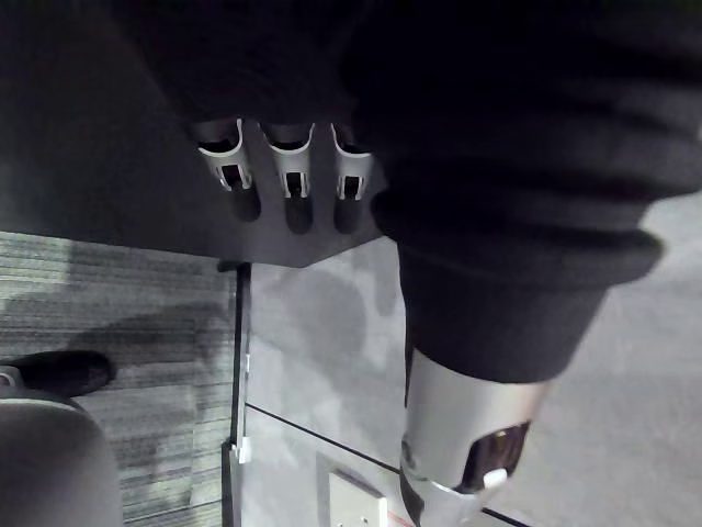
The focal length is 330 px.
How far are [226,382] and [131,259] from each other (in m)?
0.282

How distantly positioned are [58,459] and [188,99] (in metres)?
0.202

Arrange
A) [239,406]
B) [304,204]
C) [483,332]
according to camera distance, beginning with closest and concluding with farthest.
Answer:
[483,332]
[304,204]
[239,406]

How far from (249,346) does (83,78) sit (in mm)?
590

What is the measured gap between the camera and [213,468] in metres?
0.621

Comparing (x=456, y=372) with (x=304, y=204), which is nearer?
(x=456, y=372)

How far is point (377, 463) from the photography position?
0.344m

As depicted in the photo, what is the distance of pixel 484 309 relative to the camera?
6.7cm

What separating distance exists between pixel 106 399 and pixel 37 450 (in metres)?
0.469

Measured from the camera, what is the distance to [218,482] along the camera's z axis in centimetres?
62.4

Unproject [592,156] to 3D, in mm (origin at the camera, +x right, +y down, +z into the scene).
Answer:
(31, -15, 44)

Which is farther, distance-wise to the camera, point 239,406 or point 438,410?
point 239,406

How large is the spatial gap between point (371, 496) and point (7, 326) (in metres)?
0.557

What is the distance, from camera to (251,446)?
2.099ft

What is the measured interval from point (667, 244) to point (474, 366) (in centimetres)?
15.1

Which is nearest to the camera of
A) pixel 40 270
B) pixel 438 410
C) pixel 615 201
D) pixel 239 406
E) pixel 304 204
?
pixel 615 201

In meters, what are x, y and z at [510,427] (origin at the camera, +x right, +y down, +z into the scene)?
(0.042, 0.043, 0.092)

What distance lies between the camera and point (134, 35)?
49mm

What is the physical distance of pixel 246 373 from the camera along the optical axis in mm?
663

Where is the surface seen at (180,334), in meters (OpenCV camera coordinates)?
(-0.329, 0.113, 0.610)

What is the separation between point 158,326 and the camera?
0.590 m

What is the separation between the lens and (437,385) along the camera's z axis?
0.290 feet
